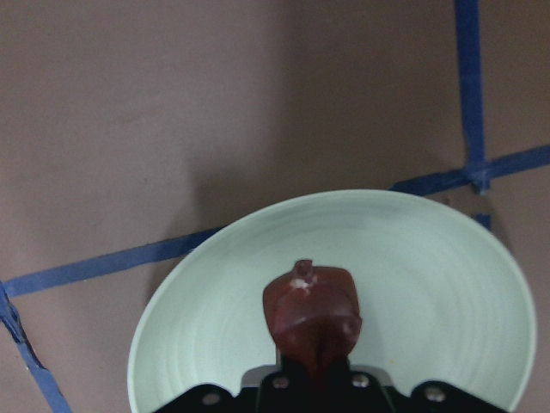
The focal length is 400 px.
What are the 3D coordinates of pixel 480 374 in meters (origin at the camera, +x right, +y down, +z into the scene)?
(0.115, 0.097, 0.231)

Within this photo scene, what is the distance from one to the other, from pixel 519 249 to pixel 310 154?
0.129 m

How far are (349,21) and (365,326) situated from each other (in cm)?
15.9

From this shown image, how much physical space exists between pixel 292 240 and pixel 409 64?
0.324ft

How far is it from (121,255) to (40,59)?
9.5 centimetres

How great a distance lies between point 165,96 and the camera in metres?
0.175

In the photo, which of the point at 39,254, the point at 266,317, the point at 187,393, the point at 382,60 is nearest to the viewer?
the point at 187,393

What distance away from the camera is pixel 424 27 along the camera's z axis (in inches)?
6.78

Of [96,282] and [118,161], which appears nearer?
[118,161]

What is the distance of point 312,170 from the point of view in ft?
0.636

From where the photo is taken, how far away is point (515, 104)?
0.630 ft

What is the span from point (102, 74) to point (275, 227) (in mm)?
103

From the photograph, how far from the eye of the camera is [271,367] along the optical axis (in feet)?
0.410

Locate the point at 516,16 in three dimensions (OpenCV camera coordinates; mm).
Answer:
(103, -83, 175)

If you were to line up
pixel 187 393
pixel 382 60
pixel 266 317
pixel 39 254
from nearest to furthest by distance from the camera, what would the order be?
pixel 187 393
pixel 266 317
pixel 382 60
pixel 39 254

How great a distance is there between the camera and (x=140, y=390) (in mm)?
202

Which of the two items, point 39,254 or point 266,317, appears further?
point 39,254

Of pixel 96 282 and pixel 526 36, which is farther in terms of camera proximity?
pixel 96 282

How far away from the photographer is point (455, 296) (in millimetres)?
220

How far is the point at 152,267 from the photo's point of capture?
208mm

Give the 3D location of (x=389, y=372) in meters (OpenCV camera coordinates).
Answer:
(0.065, 0.100, 0.242)

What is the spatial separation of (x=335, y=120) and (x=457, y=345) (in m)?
0.150

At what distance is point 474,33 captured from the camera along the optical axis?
6.95 inches
